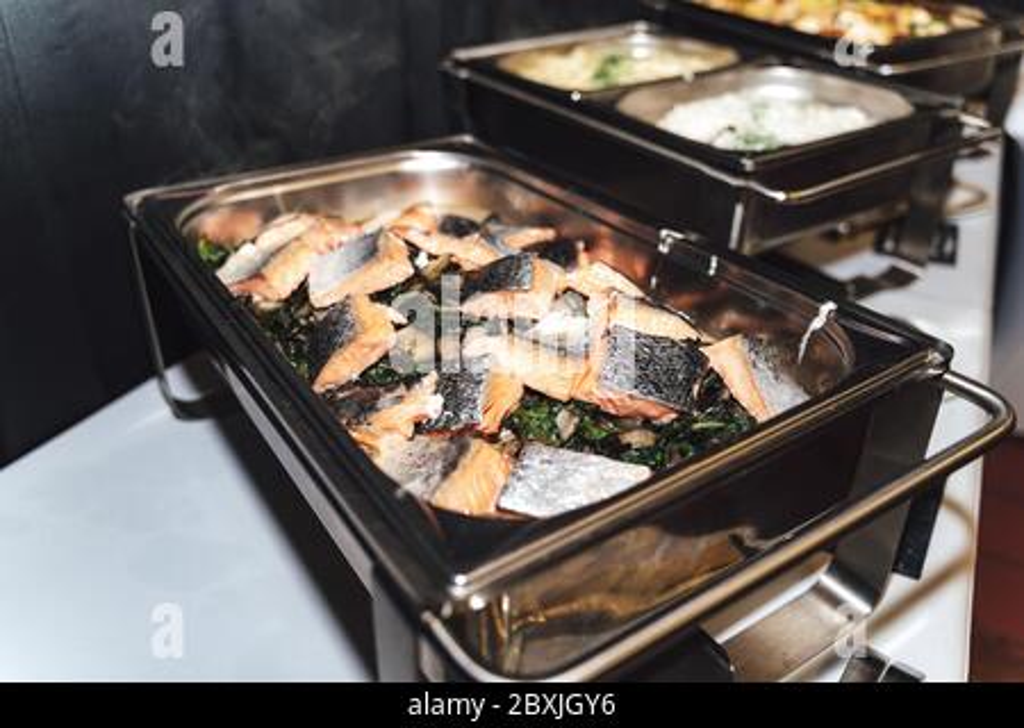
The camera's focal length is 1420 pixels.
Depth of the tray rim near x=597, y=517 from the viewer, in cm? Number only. 78.3
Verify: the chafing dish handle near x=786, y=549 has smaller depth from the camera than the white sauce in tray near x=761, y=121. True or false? true
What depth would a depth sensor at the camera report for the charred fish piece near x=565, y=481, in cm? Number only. 86.1
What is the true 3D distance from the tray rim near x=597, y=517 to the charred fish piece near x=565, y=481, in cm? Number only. 8.1
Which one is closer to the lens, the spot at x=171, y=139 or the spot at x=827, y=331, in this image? spot at x=827, y=331
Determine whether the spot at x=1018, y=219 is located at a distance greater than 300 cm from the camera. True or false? false
